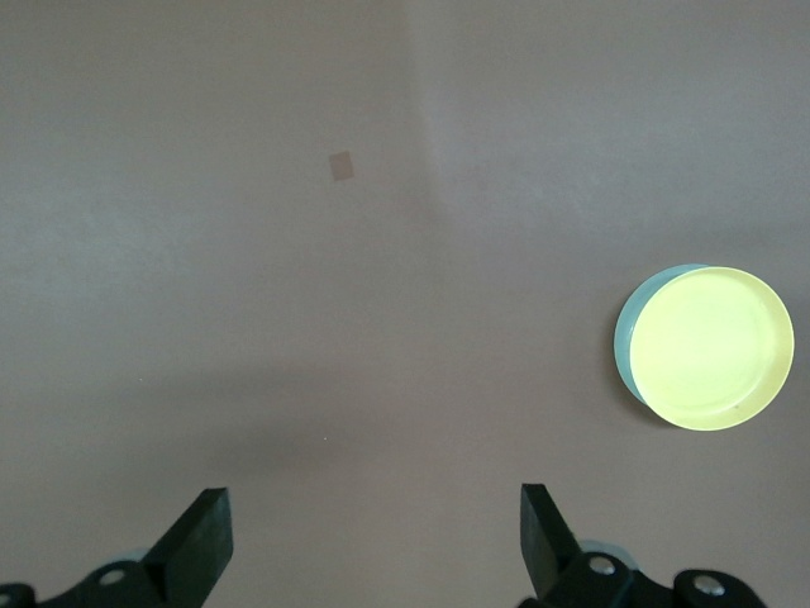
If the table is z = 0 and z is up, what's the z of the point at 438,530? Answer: 0.000 m.
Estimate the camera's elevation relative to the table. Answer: 0.568 m.
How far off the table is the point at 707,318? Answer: 0.023 m.
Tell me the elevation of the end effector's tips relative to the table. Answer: 0.410 m.
